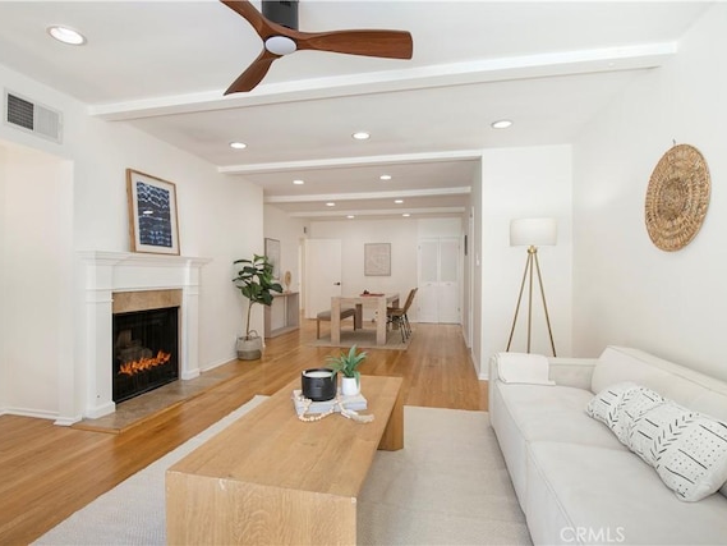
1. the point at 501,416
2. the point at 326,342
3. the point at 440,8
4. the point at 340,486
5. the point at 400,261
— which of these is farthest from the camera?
the point at 400,261

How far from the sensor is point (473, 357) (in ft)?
16.5

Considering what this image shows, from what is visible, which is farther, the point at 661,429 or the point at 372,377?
the point at 372,377

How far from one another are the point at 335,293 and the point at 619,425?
772cm

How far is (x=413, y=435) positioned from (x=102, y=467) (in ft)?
6.33

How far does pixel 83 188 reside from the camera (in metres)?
2.99

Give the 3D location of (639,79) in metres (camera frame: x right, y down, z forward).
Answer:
(1.77, -1.24, 2.58)

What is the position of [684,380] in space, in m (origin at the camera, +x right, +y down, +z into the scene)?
(1.36, 0.45, 1.71)

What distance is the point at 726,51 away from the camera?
1.83 meters

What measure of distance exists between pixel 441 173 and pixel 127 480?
446 centimetres

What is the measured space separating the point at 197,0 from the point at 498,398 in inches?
107

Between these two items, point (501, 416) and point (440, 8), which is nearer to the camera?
point (440, 8)

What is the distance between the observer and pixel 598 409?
1.90m

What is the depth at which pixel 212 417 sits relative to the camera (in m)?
3.05

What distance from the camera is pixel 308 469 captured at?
4.43ft

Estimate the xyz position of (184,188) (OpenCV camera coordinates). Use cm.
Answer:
(-192, -90, 416)

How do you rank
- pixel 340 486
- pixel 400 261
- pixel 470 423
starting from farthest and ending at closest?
1. pixel 400 261
2. pixel 470 423
3. pixel 340 486

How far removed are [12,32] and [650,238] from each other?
3.82 metres

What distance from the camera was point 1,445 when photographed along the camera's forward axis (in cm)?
251

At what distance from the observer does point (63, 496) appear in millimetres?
1949

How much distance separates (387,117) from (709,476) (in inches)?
114

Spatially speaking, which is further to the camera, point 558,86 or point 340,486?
point 558,86

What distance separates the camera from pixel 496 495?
78.9 inches
